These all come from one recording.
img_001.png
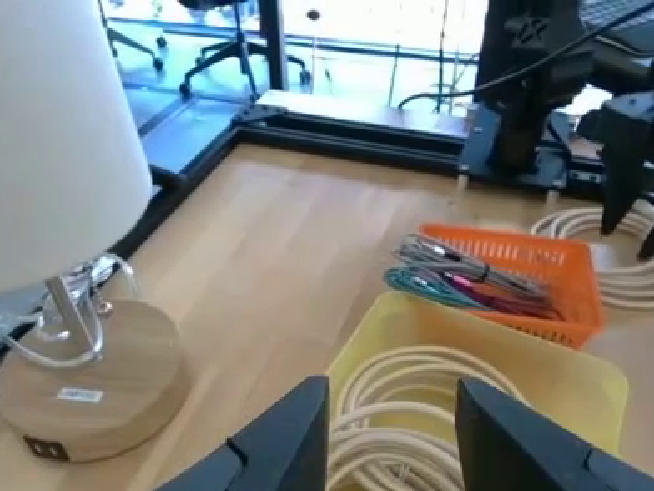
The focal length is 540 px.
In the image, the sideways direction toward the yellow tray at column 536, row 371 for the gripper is right.
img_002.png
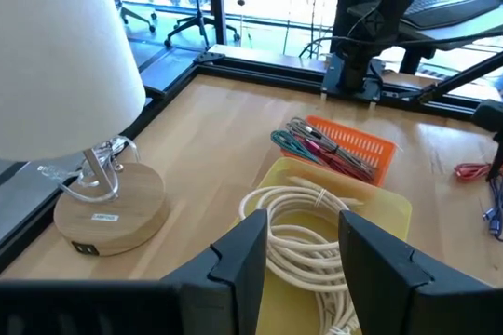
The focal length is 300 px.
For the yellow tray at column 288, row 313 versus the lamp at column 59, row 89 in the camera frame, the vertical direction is down.
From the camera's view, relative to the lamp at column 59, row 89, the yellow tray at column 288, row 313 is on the right.
